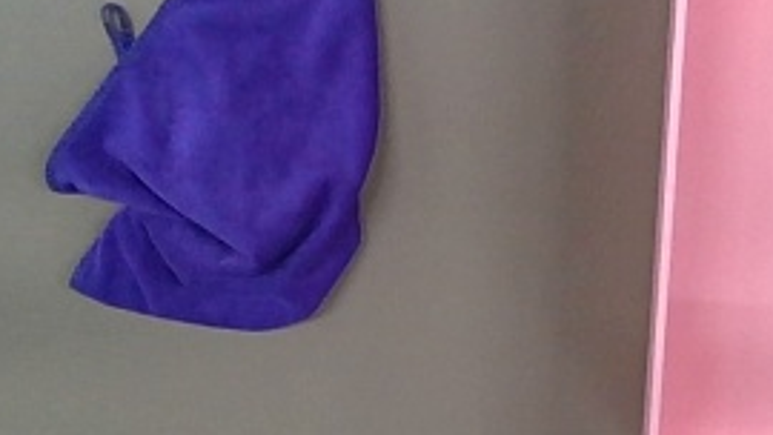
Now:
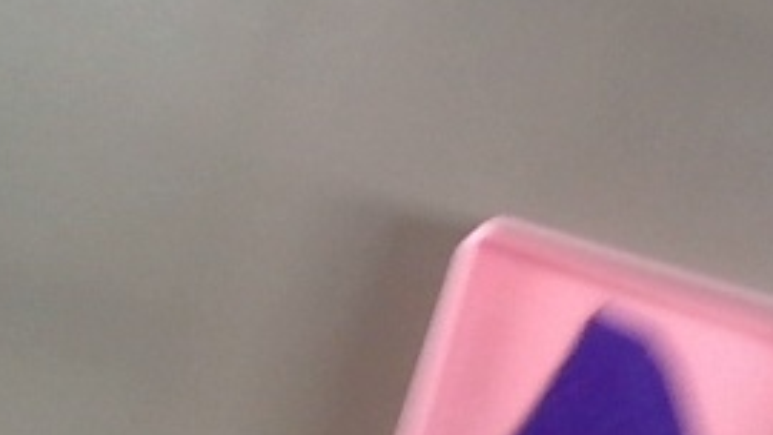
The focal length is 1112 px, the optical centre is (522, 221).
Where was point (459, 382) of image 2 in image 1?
[689, 106]
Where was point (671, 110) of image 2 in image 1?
out of view
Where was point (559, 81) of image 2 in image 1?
out of view
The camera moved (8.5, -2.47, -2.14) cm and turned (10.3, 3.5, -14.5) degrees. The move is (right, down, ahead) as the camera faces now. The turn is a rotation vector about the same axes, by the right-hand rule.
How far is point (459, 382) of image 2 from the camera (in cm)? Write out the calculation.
Same point in image 1: (689, 106)
Lens distortion: small
With the camera's turn undone = (689, 106) rotated by (-10.3, -3.5, 14.5) degrees = (619, 341)
Parallax in x = 619 - 459 = 160 px
Pixels from centre = 619 - 522 = 97 px
Depth = (focal length * move right - pixels from centre * move ahead) / parallax = (1112 * 8.5 - 97 * (-2.14)) / 160 = (9452 - (-207.58)) / 160 = 9659.58 / 160 = 60.4 cm
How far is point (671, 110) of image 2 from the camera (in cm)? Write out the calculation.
Same point in image 1: out of view, so can't triangulate
Depth by eye: about 59.0 cm
